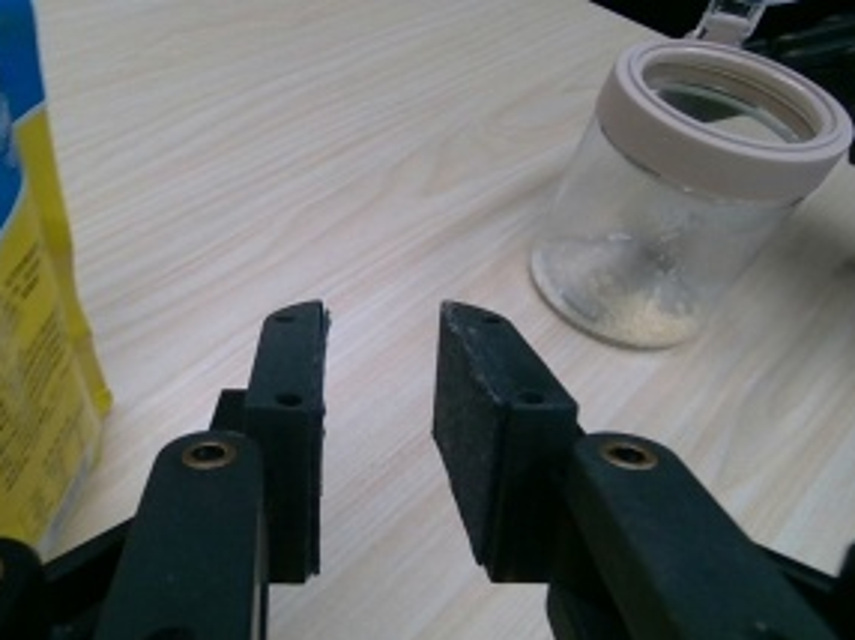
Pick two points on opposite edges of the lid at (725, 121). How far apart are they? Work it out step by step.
True size ≈ 7.6 cm
Opposite edges: (607, 82), (839, 160)
Size in the image = √((839 - 607)² + (160 - 82)²) = 245 px
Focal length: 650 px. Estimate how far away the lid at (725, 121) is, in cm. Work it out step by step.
Depth = focal length · true size / size in the image = 650 · 7.6 / 245 = 20.2 cm
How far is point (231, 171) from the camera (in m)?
0.315
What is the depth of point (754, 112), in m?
0.239
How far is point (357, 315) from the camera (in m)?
0.264
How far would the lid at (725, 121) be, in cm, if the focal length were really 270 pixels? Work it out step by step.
Depth = focal length · true size / size in the image = 270 · 7.6 / 245 = 8.4 cm
